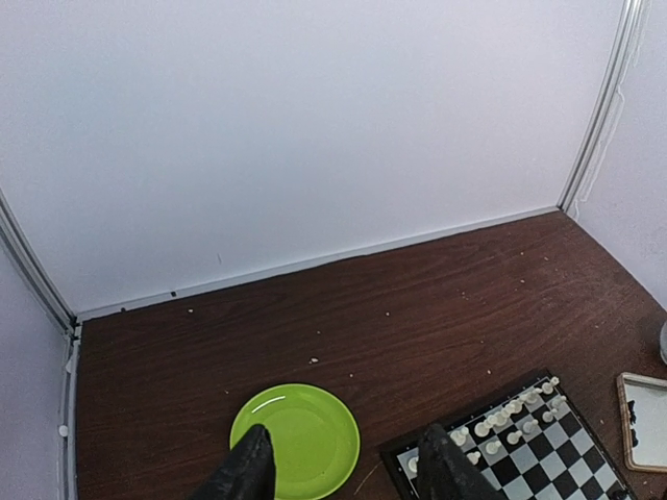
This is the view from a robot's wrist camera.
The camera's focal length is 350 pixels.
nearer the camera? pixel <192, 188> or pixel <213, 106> pixel <213, 106>
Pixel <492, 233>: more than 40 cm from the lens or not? Yes.
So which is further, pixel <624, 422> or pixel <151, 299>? pixel <151, 299>
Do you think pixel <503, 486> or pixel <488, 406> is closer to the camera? pixel <503, 486>
